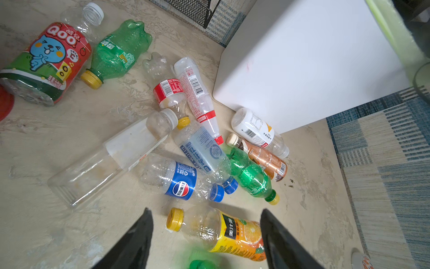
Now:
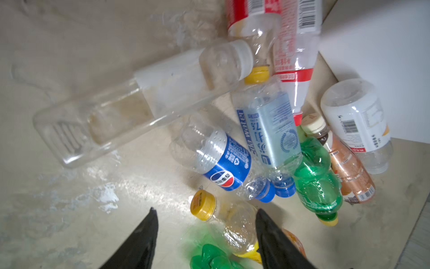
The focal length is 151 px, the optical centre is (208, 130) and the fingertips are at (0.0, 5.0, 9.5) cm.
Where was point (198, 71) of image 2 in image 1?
[148, 132]
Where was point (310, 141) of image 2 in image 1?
[233, 149]
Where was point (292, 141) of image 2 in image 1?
[217, 151]
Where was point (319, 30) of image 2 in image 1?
[207, 92]
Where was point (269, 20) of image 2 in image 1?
[178, 95]
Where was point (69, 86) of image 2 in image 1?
[56, 168]
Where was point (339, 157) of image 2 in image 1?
[255, 152]
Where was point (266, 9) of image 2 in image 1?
[174, 92]
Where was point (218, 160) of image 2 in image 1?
[173, 176]
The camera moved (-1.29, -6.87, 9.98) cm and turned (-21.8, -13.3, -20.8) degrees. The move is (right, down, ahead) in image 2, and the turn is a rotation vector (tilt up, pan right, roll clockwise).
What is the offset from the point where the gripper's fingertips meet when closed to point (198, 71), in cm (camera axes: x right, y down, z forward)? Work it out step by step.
Same point in image 1: (148, 132)
Lens distortion: small, but non-square pixels can throw off triangulation
Estimated depth ≈ 14.1 cm
Right of the camera ≈ -0.9 cm
Down from the camera ≈ -5.2 cm
From the fingertips = (right, down, depth) - fingertips = (-0.9, -5.2, 14.1) - (0.0, 5.0, 9.5) = (-0.9, -10.2, 4.6) cm
Would the fingertips close on that exact spot? no
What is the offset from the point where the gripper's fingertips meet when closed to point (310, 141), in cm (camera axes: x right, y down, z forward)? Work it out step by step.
Same point in image 1: (233, 149)
Lens distortion: small
With the camera's turn undone = (233, 149) rotated by (21.8, 13.3, 20.8) degrees = (273, 106)
Disparity in x = 273 - 310 = -37 px
Pixels from centre = 273 - 208 = 65 px
Depth = (focal length · move right - pixels from centre · move ahead) / disparity = (151 · (-1.29) - 65 · 9.98) / (-37) = (-194.79 - 648.7) / (-37) = -843.49 / (-37) = 22.8 cm
Right of the camera ≈ 15.6 cm
Down from the camera ≈ 1.5 cm
From the fingertips = (right, down, depth) - fingertips = (15.6, 1.5, 22.8) - (0.0, 5.0, 9.5) = (15.6, -3.5, 13.3) cm
Would the fingertips close on that exact spot? no
